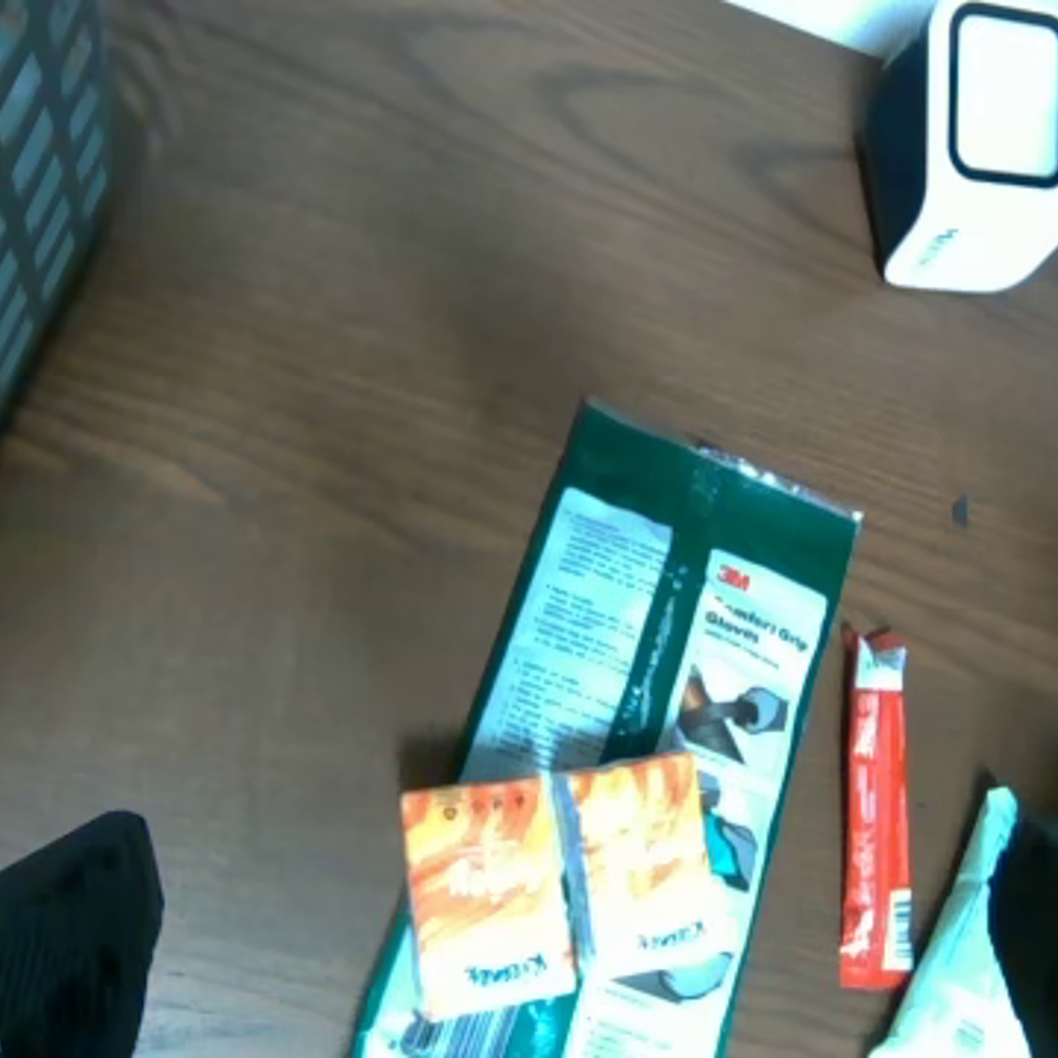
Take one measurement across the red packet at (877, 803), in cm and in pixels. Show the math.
True span ≈ 14.9 cm
Edge pixels: (877, 633), (877, 988)
Apparent span = 988 − 633 = 355 px
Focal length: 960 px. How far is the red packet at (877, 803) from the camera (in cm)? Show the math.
Distance from the camera = focal length × true span / apparent span = 960 × 14.9 / 355 = 40.3 cm
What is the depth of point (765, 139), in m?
0.512
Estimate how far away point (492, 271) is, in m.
0.446
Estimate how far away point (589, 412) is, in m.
0.436
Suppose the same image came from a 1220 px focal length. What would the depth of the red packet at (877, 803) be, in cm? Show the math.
Distance from the camera = focal length × true span / apparent span = 1220 × 14.9 / 355 = 51.2 cm
